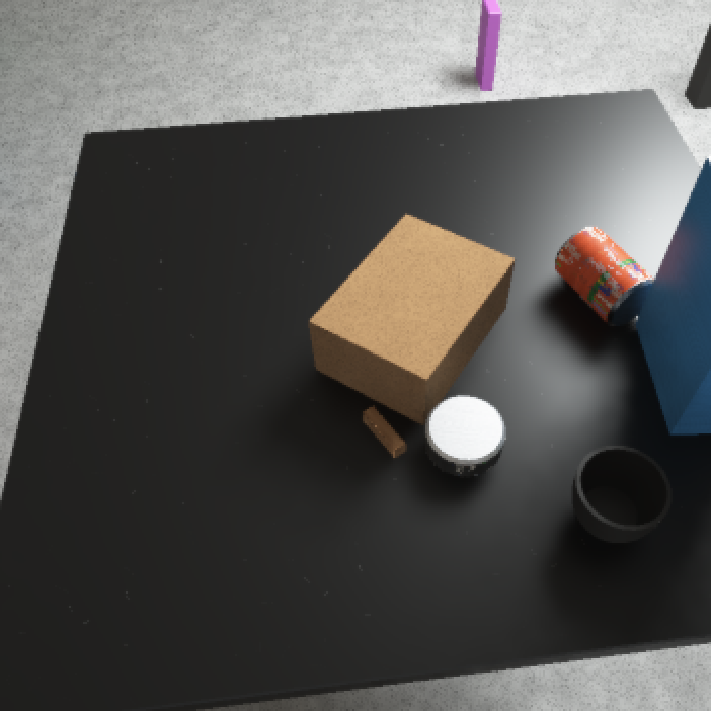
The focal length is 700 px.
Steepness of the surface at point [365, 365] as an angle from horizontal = 90 deg
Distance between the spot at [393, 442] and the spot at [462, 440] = 2.9 inches
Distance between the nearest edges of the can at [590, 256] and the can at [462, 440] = 7.6 inches
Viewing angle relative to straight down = 37 deg
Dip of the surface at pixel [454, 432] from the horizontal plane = 0 deg
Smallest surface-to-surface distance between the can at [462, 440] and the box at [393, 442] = 0.8 inches
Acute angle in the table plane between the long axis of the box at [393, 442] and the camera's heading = 31 deg
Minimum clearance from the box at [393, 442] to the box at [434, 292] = 0.7 inches
